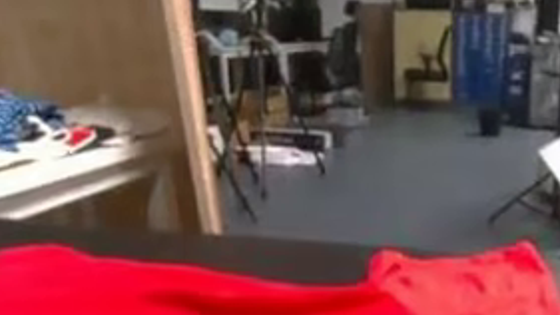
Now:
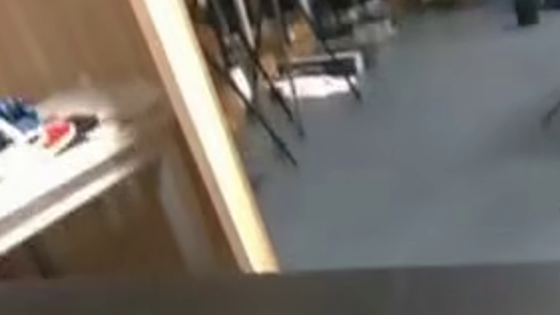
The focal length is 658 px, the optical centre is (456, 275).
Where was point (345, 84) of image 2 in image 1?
[312, 158]
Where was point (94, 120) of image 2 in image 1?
[111, 131]
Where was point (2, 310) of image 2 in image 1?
[57, 238]
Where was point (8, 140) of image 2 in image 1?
[40, 133]
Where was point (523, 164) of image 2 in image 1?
[466, 252]
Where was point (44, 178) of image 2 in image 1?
[65, 167]
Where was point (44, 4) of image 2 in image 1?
[74, 35]
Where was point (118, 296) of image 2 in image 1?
[151, 239]
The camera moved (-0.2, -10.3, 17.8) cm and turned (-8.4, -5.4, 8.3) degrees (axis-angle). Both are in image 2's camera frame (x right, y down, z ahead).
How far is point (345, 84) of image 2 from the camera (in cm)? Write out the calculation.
Match in image 1: (312, 158)
Lens distortion: small
Corrected for the turn = (312, 158) rotated by (8.4, 5.4, -8.3) degrees = (349, 77)
Disparity in y = 77 − 84 = -7 px, too small to triangulate
Estimated depth ≈ 452.0 cm
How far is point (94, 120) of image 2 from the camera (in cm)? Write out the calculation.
Match in image 1: (111, 131)
Lens distortion: small
Corrected for the turn = (111, 131) rotated by (8.4, 5.4, -8.3) degrees = (152, 83)
Disparity in x = 152 − 94 = 58 px
Pixels from centre = 152 − 456 = -304 px
Depth = (focal length × move right − pixels from centre × move ahead) ÷ disparity = (658 × (-0.2) − (-304) × 17.8) ÷ 58 = (-131.6 − (-5411.2)) ÷ 58 = 5279.6 ÷ 58 = 91.0 cm
